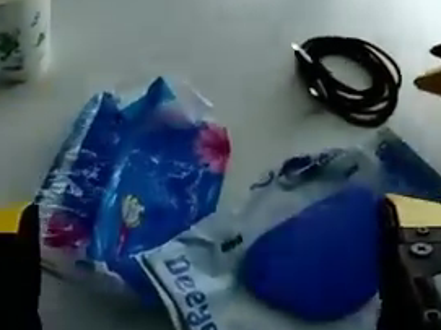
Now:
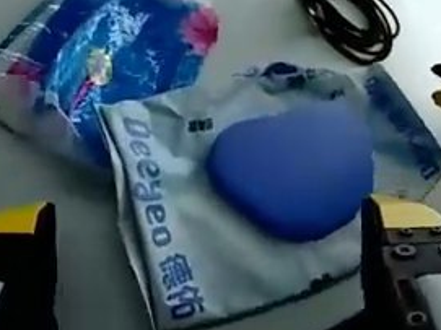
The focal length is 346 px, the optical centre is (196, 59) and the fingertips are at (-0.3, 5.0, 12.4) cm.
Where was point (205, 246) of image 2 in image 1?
out of view
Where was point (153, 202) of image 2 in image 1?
[205, 322]
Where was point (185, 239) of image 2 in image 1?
out of view
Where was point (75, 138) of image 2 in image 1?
[127, 286]
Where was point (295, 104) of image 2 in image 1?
[314, 196]
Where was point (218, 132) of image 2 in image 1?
[249, 245]
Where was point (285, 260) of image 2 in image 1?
out of view
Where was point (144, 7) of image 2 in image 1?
[156, 140]
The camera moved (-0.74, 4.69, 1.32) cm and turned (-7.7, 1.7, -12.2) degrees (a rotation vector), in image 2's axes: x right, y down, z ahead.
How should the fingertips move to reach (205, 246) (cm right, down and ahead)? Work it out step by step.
Same point in image 1: out of view, so can't triangulate
Depth ~ 13.4 cm
Right of the camera ~ 0.4 cm
Down from the camera ~ 8.1 cm
From the fingertips = (right, down, depth) - fingertips = (0.4, 8.1, 13.4) - (-0.3, 5.0, 12.4) = (0.7, 3.1, 1.0) cm
Between the fingers? no
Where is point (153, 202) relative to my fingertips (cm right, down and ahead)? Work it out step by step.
Same point in image 1: (205, 322)
Lens distortion: too large to triangulate
Depth ~ 13.1 cm
Right of the camera ~ -1.7 cm
Down from the camera ~ 5.8 cm
From the fingertips = (right, down, depth) - fingertips = (-1.7, 5.8, 13.1) - (-0.3, 5.0, 12.4) = (-1.4, 0.8, 0.7) cm
Between the fingers? maybe
